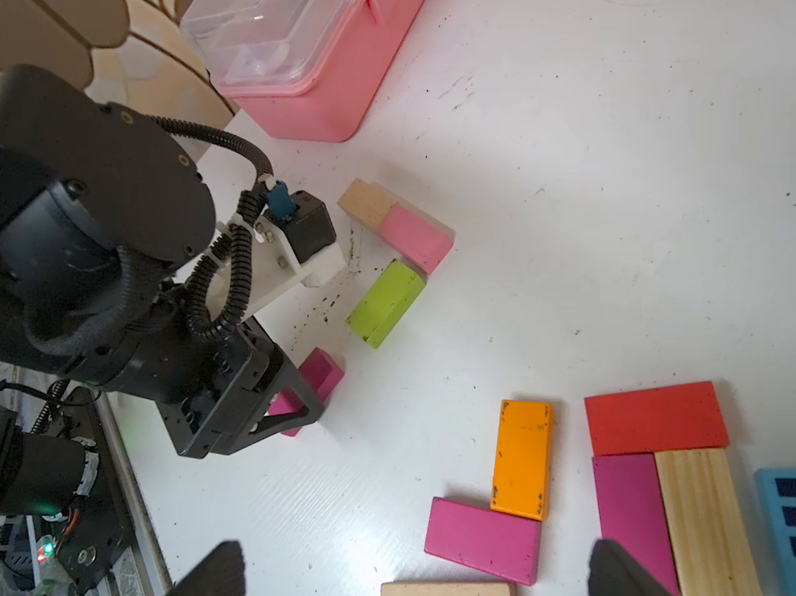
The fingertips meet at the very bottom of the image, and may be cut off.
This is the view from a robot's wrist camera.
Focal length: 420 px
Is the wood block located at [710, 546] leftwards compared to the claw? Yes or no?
No
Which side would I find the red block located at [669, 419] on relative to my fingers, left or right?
Right
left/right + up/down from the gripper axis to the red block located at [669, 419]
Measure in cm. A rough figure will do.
13 cm to the right and 4 cm down
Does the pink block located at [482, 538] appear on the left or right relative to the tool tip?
Right
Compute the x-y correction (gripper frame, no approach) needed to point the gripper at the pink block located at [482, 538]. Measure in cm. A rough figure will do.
4 cm to the right and 11 cm down
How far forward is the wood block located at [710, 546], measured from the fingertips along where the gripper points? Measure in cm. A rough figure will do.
7 cm
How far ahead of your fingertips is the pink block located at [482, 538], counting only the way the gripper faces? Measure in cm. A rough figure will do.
9 cm
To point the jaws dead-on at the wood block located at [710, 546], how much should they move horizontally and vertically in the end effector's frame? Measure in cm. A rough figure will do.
13 cm to the right and 7 cm down
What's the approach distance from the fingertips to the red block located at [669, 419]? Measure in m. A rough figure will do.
0.11 m
